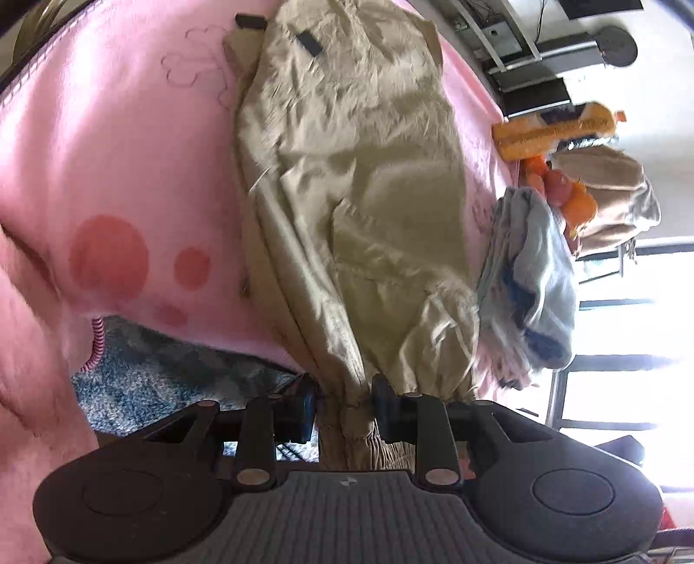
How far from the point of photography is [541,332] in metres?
0.35

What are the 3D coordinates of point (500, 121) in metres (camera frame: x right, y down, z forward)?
(0.311, -0.385, 0.541)

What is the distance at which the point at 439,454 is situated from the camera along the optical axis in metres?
0.07

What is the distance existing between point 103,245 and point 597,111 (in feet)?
2.21

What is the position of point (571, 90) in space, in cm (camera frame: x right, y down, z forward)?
(169.1, -165.9, 162.2)

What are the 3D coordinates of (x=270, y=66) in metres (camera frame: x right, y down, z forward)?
(-0.052, -0.156, 0.164)

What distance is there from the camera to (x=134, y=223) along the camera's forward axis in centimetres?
13.7

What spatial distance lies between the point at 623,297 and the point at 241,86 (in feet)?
10.31

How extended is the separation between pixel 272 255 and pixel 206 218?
0.05 m

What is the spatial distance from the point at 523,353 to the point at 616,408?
8.738 feet

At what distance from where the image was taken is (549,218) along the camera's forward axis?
0.37 metres

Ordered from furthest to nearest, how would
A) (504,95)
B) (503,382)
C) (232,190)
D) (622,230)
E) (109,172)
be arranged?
(504,95) → (622,230) → (503,382) → (232,190) → (109,172)

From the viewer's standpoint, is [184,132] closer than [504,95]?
Yes

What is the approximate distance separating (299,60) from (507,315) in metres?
0.33

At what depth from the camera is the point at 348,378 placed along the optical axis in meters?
0.14

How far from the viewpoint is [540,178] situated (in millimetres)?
544

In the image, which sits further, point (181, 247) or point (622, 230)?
point (622, 230)

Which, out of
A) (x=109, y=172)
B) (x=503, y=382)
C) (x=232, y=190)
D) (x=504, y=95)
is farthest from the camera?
(x=504, y=95)

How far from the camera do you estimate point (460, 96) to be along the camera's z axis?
437 millimetres

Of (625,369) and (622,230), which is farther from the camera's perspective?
(625,369)

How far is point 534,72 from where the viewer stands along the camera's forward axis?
155.5 cm

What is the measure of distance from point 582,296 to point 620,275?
2.091ft

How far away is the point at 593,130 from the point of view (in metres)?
0.38
